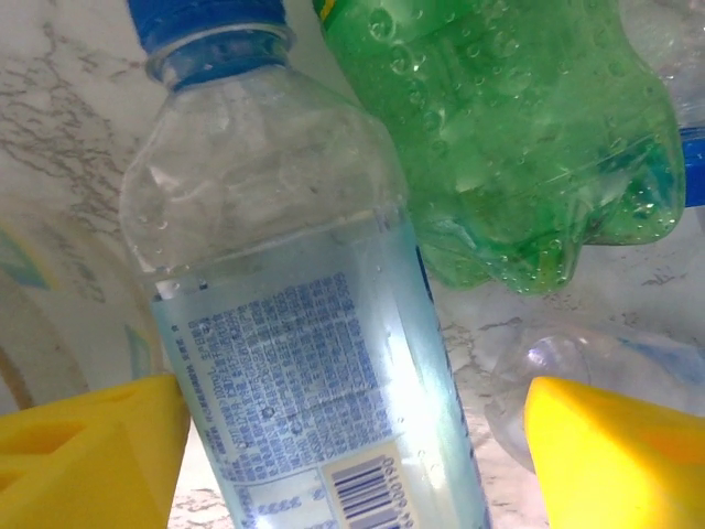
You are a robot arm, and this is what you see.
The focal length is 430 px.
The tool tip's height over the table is 4 cm.
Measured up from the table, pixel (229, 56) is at 4 cm.
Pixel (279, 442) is 5 cm above the table.
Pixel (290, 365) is 5 cm above the table.
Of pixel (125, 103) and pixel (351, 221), pixel (125, 103) is lower.
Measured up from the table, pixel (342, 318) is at 5 cm.
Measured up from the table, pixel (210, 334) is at 5 cm.
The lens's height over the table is 13 cm.
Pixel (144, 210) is 4 cm above the table.
